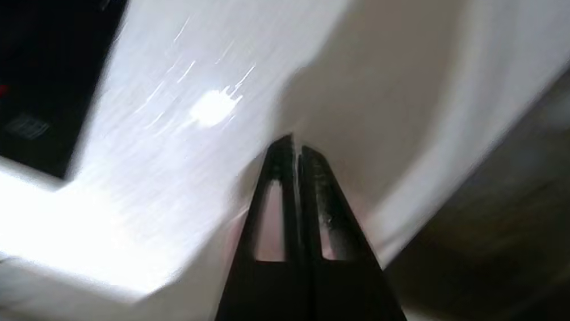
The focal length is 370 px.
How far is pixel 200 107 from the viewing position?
284 millimetres

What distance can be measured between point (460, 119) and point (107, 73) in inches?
10.86

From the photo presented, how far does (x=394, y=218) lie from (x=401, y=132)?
0.084m

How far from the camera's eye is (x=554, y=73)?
0.297m

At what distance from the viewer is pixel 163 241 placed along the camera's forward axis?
33.0cm

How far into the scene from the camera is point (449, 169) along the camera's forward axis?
0.323m

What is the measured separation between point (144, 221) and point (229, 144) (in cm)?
10.7

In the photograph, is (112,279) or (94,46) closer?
(94,46)

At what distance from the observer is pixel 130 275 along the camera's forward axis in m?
0.341

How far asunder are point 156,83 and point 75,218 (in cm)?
14.4

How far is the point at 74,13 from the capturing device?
0.810 feet

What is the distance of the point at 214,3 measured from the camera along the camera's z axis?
254 mm

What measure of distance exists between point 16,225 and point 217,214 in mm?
177

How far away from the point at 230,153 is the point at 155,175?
2.61 inches

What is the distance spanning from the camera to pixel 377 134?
12.07 inches

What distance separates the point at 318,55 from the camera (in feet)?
0.902

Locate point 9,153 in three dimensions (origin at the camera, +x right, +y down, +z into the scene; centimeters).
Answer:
(-22.2, -0.6, 27.9)

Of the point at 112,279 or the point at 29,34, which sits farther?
the point at 112,279

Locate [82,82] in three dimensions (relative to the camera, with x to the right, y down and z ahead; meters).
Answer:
(-0.152, -0.059, 0.266)

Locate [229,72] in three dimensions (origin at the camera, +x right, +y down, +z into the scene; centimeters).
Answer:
(-4.2, -6.6, 27.5)
